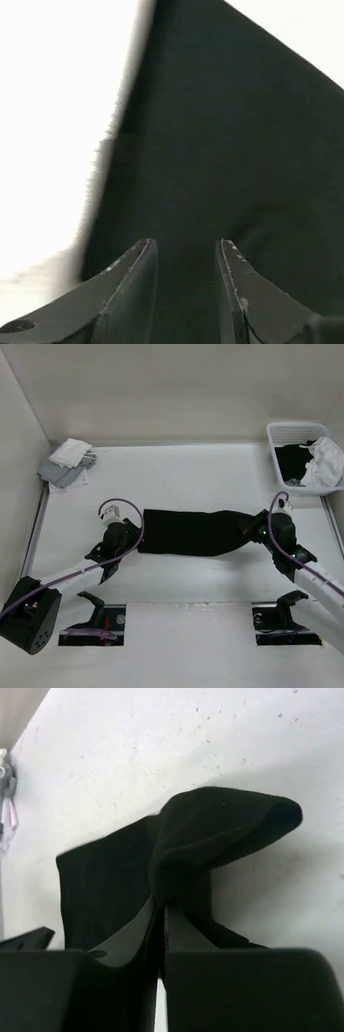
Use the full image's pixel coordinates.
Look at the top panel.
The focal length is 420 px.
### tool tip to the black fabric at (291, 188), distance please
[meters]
0.080 metres

